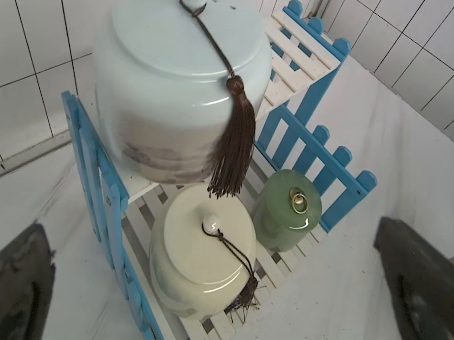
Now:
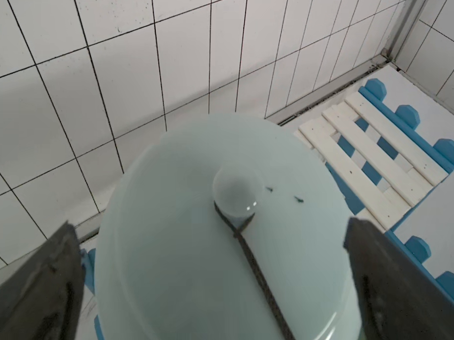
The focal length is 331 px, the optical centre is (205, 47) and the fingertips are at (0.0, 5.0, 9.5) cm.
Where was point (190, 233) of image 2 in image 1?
[164, 16]
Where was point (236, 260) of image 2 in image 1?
[194, 27]
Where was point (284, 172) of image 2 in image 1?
out of view
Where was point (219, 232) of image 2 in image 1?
[183, 15]
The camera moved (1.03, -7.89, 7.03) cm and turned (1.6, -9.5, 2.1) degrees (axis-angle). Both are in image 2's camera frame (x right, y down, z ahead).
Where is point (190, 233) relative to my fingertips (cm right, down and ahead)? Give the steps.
In image 1: (164, 16)
Lens distortion: small
Without the rotation = (164, 16) rotated by (-1.6, 9.5, -2.1) degrees = (218, 26)
Parallax in y = 26 - 233 = -207 px
Pixels from centre = 26 - 47 = -21 px
Depth = (focal length * move down - pixels from centre * move ahead) / parallax = (331 * (-7.89) - (-21) * 7.03) / (-207) = (-2611.59 - (-147.63)) / (-207) = -2463.96 / (-207) = 11.9 cm
Right of the camera ~ -0.6 cm
Down from the camera ~ 6.3 cm
Offset = (right, down, depth) - fingertips = (-0.6, 6.3, 11.9) - (0.0, 5.0, 9.5) = (-0.6, 1.3, 2.4) cm
Would the fingertips close on that exact spot? no
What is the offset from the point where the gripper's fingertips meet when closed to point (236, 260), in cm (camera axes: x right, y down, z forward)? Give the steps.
In image 1: (194, 27)
Lens distortion: small
Without the rotation = (194, 27) rotated by (-1.6, 9.5, -2.1) degrees = (249, 36)
Parallax in y = 36 - 260 = -224 px
Pixels from centre = 36 - 47 = -11 px
Depth = (focal length * move down - pixels from centre * move ahead) / parallax = (331 * (-7.89) - (-11) * 7.03) / (-224) = (-2611.59 - (-77.33)) / (-224) = -2534.26 / (-224) = 11.3 cm
Right of the camera ~ 1.0 cm
Down from the camera ~ 6.8 cm
Offset = (right, down, depth) - fingertips = (1.0, 6.8, 11.3) - (0.0, 5.0, 9.5) = (1.0, 1.8, 1.8) cm
Would the fingertips close on that exact spot? no
